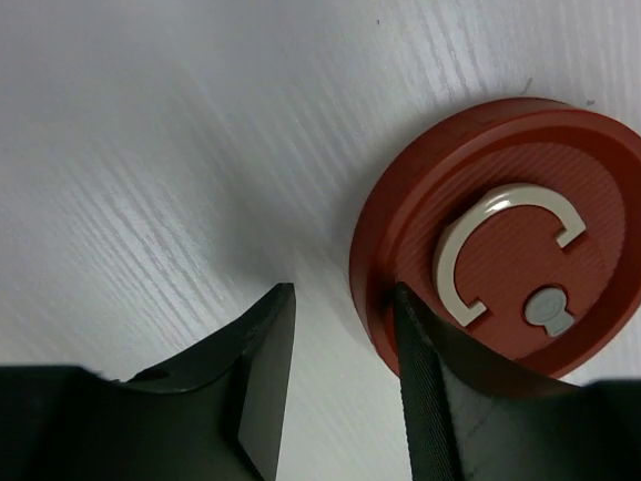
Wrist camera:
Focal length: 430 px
Input: Which sits further from the lens, the spot at (59, 67) or the red lid @ (509, 238)?
Output: The red lid @ (509, 238).
Input: What distance is the spot at (399, 101) from the camera at (centimeters)?
Output: Around 13.2 centimeters.
Input: Check whether the spot at (419, 238) lies at a greater depth than the spot at (565, 409). (Y/N)
Output: Y.
